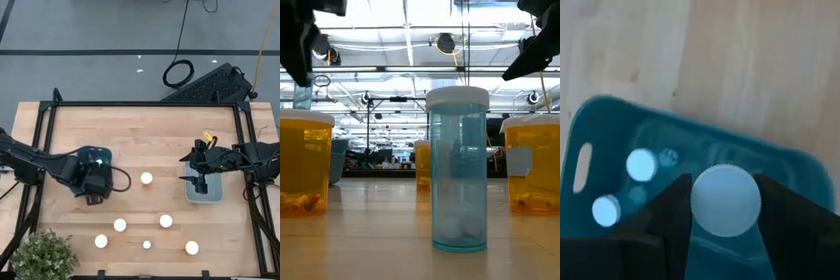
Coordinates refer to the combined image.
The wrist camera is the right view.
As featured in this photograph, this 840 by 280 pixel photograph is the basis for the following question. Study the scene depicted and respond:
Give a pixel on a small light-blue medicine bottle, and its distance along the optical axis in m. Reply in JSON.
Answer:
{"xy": [724, 204], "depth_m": 0.089}

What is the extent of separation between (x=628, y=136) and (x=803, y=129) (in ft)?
0.57

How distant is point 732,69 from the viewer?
0.24 metres

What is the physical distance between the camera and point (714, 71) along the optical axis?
24.8 centimetres

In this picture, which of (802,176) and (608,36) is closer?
(802,176)

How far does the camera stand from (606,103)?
0.670ft

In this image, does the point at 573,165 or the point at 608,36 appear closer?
the point at 573,165

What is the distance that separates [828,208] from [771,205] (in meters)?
0.09

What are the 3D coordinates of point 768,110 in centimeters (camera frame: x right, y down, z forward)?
(6.4, -2.8, 23.6)

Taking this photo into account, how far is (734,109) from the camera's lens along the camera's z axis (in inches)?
9.64

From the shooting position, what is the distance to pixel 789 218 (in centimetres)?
7.1

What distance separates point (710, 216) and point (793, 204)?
0.096 ft

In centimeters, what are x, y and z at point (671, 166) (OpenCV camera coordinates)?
(-2.9, 2.8, 25.8)

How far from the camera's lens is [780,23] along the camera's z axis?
0.23m

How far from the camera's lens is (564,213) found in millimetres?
216

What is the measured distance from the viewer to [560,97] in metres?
0.30

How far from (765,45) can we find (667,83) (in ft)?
0.34

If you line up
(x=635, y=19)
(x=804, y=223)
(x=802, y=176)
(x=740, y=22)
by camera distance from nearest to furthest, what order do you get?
1. (x=804, y=223)
2. (x=802, y=176)
3. (x=740, y=22)
4. (x=635, y=19)
